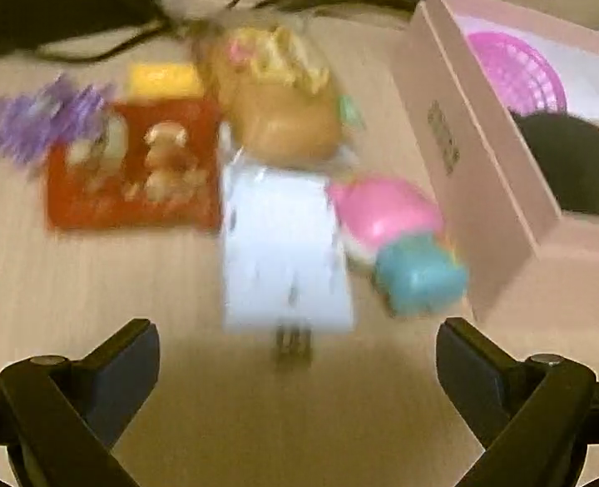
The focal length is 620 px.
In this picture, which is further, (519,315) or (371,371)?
(519,315)

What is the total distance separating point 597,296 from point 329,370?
4.90 inches

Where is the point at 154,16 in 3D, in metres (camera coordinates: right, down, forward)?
(-0.080, -0.123, 0.323)

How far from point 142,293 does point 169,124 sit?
0.08 meters

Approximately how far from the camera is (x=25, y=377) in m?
0.10

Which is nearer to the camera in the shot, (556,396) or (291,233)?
(556,396)

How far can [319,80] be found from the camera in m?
0.28

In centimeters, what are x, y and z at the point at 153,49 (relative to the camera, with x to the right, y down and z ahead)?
(-8.0, -10.4, 32.5)

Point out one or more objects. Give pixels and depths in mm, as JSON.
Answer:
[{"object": "red packet", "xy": [136, 171], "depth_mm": 245}, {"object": "white card", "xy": [283, 254], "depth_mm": 236}, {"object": "wrapped pastry", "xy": [283, 103], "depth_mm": 265}]

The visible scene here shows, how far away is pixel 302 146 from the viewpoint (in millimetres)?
267

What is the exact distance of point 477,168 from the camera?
27.0 cm

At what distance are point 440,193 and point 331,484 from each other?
0.16m

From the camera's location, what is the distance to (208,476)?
0.619 feet

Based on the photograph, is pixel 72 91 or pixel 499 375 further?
pixel 72 91

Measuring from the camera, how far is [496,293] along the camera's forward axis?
0.25 metres

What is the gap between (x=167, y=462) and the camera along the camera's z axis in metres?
0.19

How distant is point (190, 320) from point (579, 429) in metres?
0.16

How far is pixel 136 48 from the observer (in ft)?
1.05
